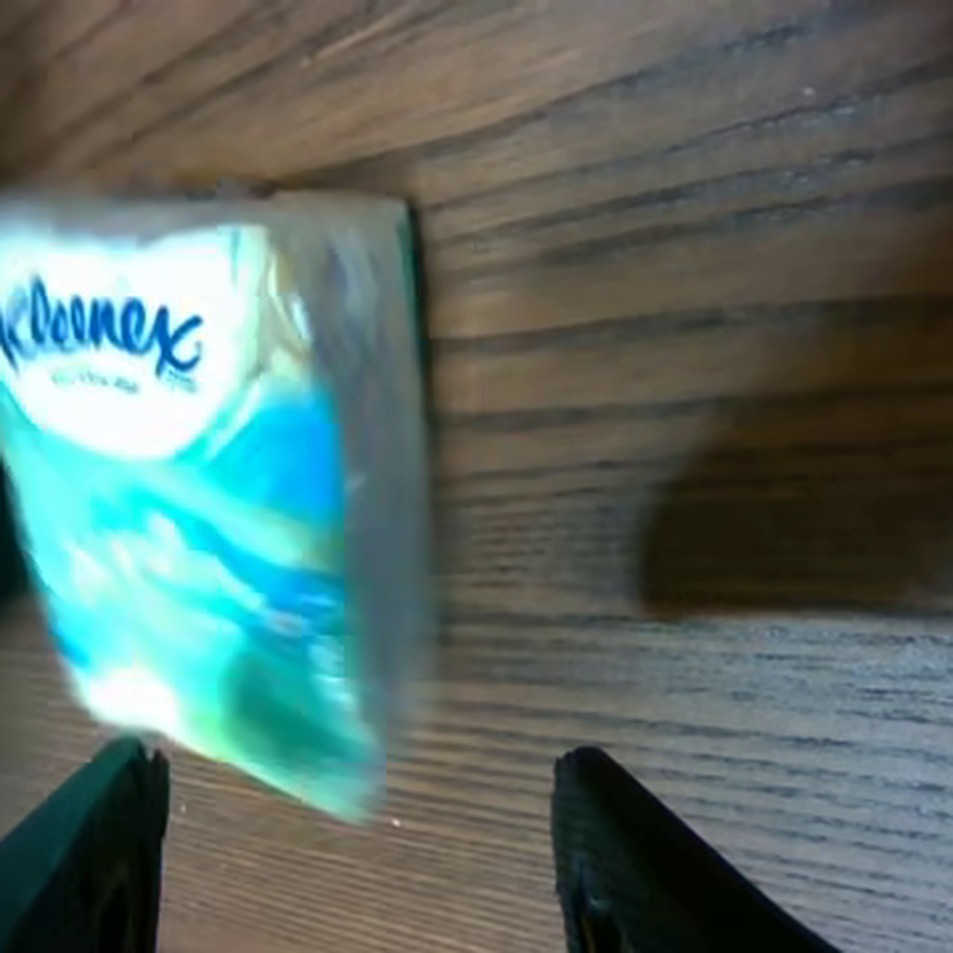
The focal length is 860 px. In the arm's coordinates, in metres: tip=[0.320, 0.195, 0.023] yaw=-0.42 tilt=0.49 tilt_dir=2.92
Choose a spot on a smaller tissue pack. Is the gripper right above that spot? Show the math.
Smaller tissue pack: at (183, 326)
Where the gripper would land: (489, 618)
Error right in the picture ~ -0.027 m
Error up in the picture ~ 0.047 m
Picture right, in the arm's axes = (cos(yaw), sin(yaw)) = (cos(-0.42), sin(-0.42)) = (0.913, -0.408)
Picture up, in the arm's axes = (-sin(yaw), cos(yaw)) = (0.408, 0.913)
Move = error right * picture right + error up * picture up = -0.027 * (0.913, -0.408) + 0.047 * (0.408, 0.913) = (-0.005, 0.054) m
Goal = tip + move = (0.320, 0.195) + (-0.005, 0.054) = (0.315, 0.249) m
Distance to move = sqrt((-0.005)**2 + 0.054**2) = 0.054 m
Lined up (within 0.02 m)? 0.054 >= 0.02, so no
